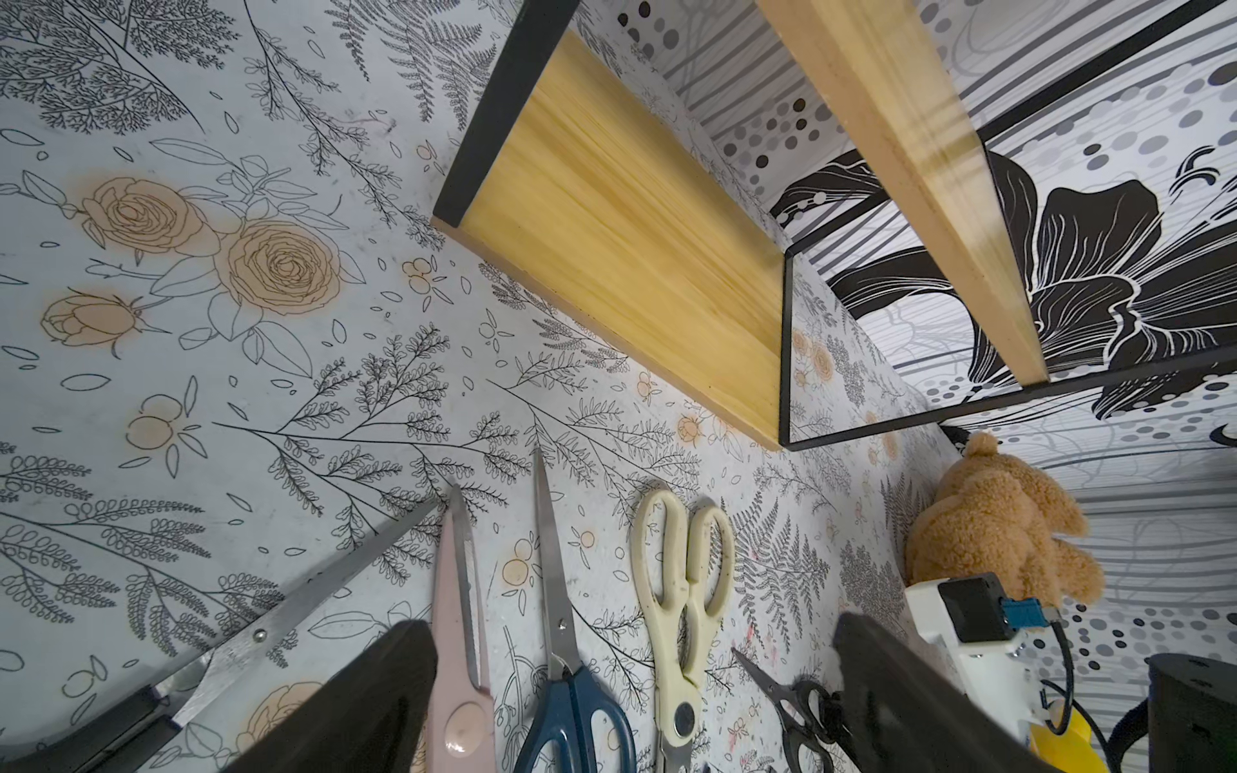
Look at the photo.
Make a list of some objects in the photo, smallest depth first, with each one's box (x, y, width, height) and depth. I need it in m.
black-handled scissors: [0, 501, 437, 272], 0.121 m
pink scissors: [427, 486, 70, 287], 0.168 m
blue-handled scissors: [513, 448, 124, 325], 0.191 m
cream-handled scissors: [631, 490, 104, 283], 0.232 m
yellow object: [436, 32, 349, 417], 0.281 m
brown teddy bear: [905, 433, 199, 174], 0.408 m

